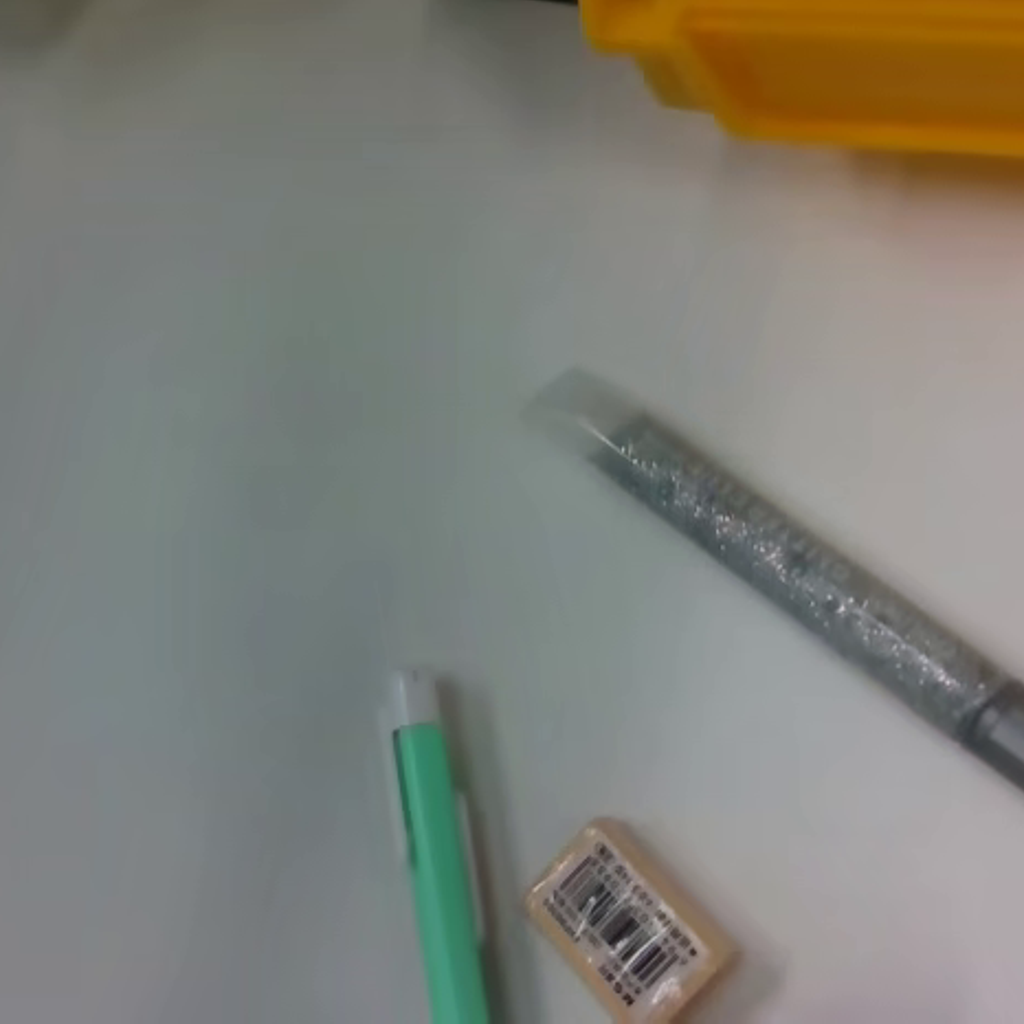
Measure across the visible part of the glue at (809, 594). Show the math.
True size ~ 1.4 cm
Edges: (791, 619), (841, 552)
Apparent size = sqrt((841 - 791)**2 + (619 - 552)**2) = 84 px
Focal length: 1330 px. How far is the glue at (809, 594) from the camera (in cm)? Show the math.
Distance from the camera = focal length * true size / apparent size = 1330 * 1.4 / 84 = 22.2 cm
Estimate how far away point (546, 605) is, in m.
0.26
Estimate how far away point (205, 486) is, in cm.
30.6
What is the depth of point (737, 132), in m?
0.23
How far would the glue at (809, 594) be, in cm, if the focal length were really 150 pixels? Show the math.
Distance from the camera = focal length * true size / apparent size = 150 * 1.4 / 84 = 2.5 cm
